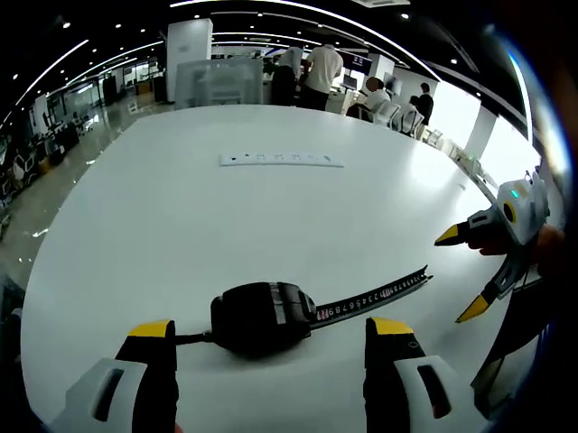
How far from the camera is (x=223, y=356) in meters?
0.154

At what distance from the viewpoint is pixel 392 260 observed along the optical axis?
246 millimetres

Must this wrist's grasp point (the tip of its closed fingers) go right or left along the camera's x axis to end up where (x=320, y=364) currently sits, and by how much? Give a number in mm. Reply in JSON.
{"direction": "right", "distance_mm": 40}

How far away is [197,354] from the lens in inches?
5.92

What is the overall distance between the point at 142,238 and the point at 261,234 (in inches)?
7.00

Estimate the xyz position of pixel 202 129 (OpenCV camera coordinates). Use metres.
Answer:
(-0.222, -0.294, 0.484)

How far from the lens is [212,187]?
1.021 ft

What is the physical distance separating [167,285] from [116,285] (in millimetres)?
83

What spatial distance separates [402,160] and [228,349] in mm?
674

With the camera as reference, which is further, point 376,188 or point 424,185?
point 424,185

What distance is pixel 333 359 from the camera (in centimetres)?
15.9

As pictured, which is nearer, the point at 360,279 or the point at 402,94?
the point at 360,279

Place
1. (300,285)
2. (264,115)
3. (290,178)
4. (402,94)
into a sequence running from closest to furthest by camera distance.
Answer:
1. (300,285)
2. (290,178)
3. (264,115)
4. (402,94)

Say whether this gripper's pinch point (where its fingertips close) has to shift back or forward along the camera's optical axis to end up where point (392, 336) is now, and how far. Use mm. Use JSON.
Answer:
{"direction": "back", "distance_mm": 41}

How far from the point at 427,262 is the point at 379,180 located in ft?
0.711

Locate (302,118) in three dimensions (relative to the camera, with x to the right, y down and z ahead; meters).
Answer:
(0.092, -0.399, 0.610)

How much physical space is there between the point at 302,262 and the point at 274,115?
576 mm

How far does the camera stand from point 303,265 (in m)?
0.231

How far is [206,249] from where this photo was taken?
0.762 ft

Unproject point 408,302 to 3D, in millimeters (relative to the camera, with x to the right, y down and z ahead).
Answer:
(179, 101, 202)

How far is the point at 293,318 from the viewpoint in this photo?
4.92 inches

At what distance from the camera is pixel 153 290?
0.187 metres

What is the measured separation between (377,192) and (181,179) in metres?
0.391

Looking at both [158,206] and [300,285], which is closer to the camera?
[300,285]

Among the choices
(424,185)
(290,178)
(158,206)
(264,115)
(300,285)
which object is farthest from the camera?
(264,115)

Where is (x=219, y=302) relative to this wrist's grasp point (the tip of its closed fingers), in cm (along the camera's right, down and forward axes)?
(-4.8, -0.1, 2.0)

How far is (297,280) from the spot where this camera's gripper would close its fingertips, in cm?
10.3
